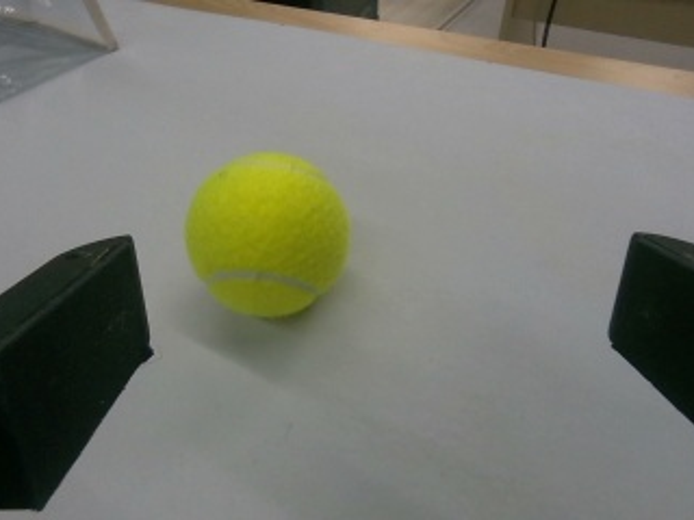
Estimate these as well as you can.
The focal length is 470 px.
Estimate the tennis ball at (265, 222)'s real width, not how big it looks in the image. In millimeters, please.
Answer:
60
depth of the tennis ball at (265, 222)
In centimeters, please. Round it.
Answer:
17
